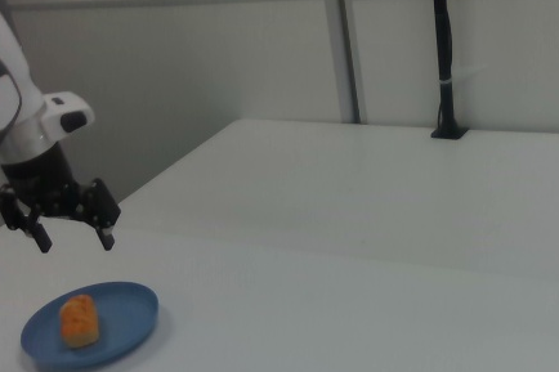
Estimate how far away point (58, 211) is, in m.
1.022
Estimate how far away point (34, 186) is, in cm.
96.3
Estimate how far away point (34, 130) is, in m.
0.920
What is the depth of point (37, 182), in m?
0.961
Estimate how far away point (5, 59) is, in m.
0.863
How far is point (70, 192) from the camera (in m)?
0.998
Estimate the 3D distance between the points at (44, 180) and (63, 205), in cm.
5.0
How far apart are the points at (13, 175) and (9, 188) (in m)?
0.077
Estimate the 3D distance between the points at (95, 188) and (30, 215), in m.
0.103
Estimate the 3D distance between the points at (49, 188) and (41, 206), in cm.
4.8
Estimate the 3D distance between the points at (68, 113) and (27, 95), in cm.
5.4
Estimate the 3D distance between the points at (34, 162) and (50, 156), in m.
0.021
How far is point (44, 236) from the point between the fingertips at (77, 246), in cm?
4.7
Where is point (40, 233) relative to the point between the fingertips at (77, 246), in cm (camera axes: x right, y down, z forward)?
-4.6, -1.7, -1.3
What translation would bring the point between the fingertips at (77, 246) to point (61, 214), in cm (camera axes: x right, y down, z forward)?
-0.1, -3.9, -5.5
